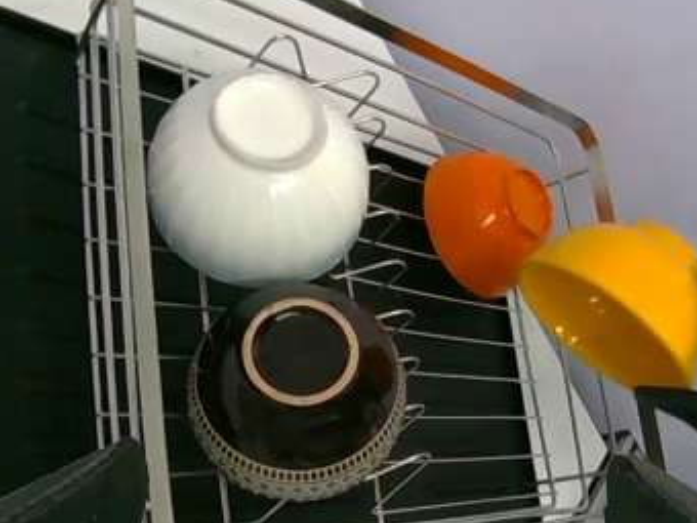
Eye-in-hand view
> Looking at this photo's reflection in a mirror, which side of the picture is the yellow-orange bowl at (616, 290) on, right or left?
left
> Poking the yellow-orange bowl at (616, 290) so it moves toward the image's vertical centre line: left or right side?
right
